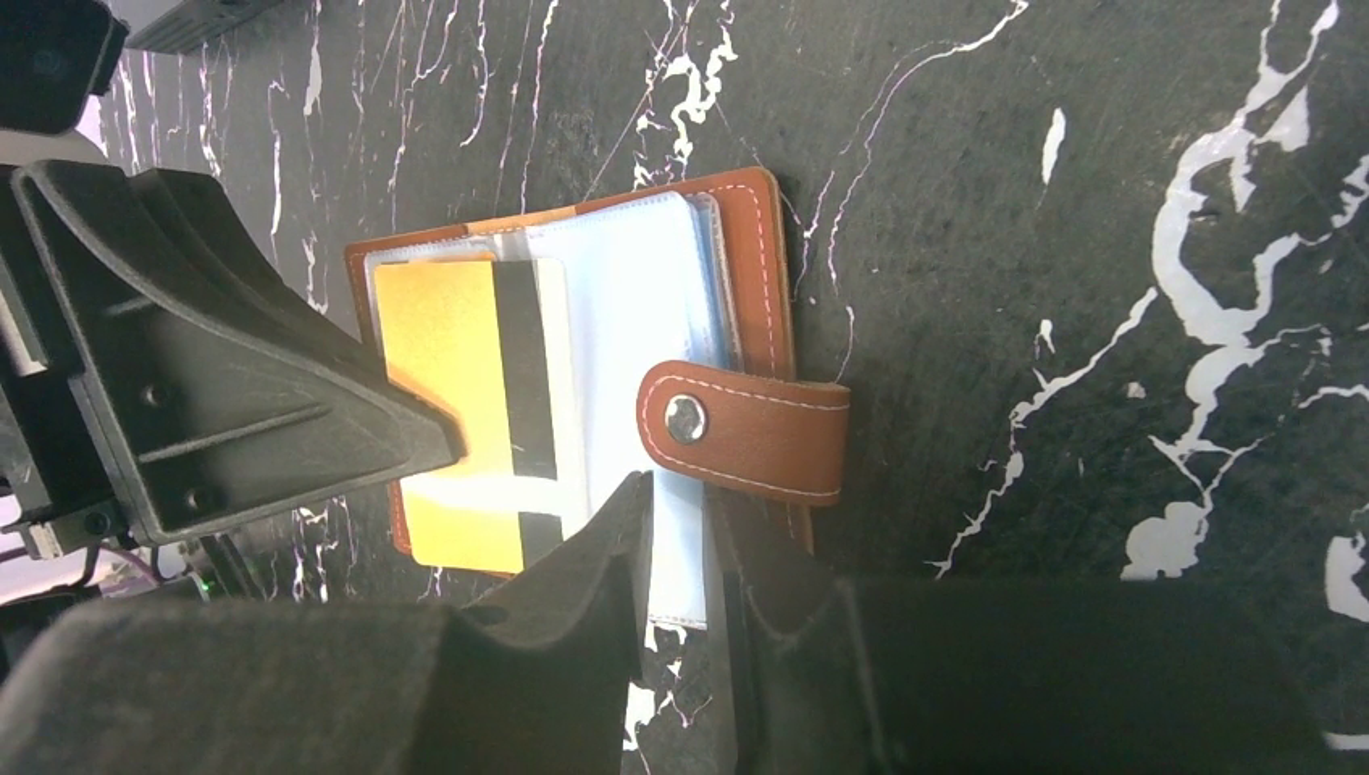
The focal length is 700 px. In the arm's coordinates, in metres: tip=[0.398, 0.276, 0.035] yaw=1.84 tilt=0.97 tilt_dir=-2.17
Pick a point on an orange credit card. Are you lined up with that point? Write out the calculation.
Orange credit card: pixel (443, 357)
Where the gripper would land if lowered straight down: (670, 470)
Error right in the image ≈ -0.069 m
Error up in the image ≈ 0.020 m
Image right, in the arm's axes = (cos(yaw), sin(yaw)) = (cos(1.84), sin(1.84)) = (-0.266, 0.964)
Image up, in the arm's axes = (-sin(yaw), cos(yaw)) = (-0.964, -0.266)
Move = error right × image right + error up × image up = -0.069 × (-0.266, 0.964) + 0.020 × (-0.964, -0.266) = (-0.001, -0.072) m
New position = tip + move = (0.398, 0.276) + (-0.001, -0.072) = (0.397, 0.204) m
Distance to move = √((-0.001)² + (-0.072)²) = 0.072 m
Lined up (within 0.02 m)? 0.072 ≥ 0.02, so no
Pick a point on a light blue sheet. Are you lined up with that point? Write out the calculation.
Light blue sheet: pixel (646, 309)
Where the gripper would land if lowered straight down: (670, 470)
Error right in the image ≈ -0.004 m
Error up in the image ≈ 0.035 m
Image right, in the arm's axes = (cos(yaw), sin(yaw)) = (cos(1.84), sin(1.84)) = (-0.266, 0.964)
Image up, in the arm's axes = (-sin(yaw), cos(yaw)) = (-0.964, -0.266)
Move = error right × image right + error up × image up = -0.004 × (-0.266, 0.964) + 0.035 × (-0.964, -0.266) = (-0.033, -0.013) m
New position = tip + move = (0.398, 0.276) + (-0.033, -0.013) = (0.365, 0.263) m
Distance to move = √((-0.033)² + (-0.013)²) = 0.035 m
Lined up (within 0.02 m)? 0.035 ≥ 0.02, so no
